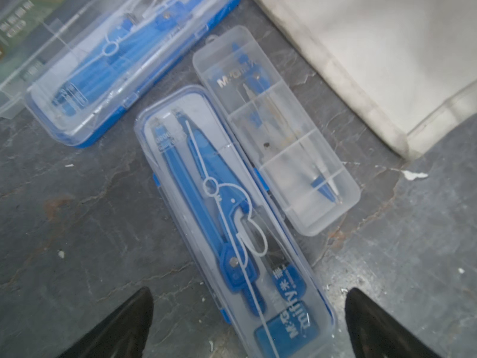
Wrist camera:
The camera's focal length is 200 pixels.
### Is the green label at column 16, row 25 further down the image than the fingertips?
no

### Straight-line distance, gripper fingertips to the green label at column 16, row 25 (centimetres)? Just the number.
20.7

